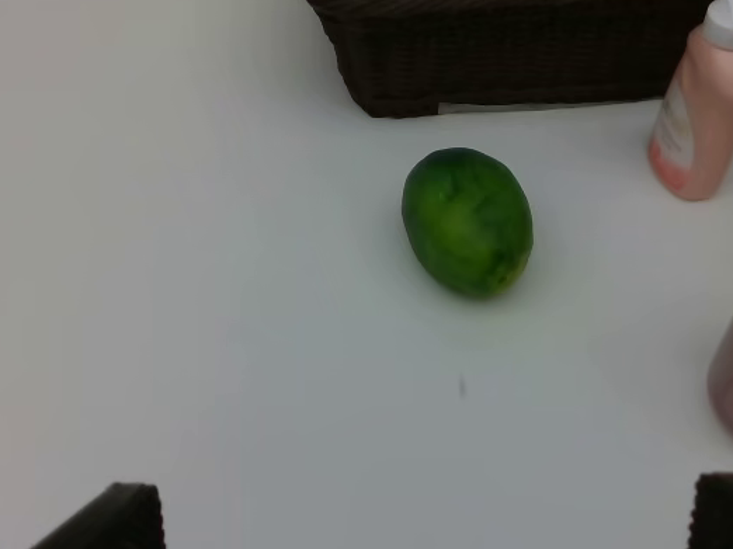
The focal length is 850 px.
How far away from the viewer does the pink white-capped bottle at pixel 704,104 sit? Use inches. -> 17.2 in
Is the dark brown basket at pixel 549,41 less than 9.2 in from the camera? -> No
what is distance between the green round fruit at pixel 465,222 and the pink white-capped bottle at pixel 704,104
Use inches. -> 5.5 in
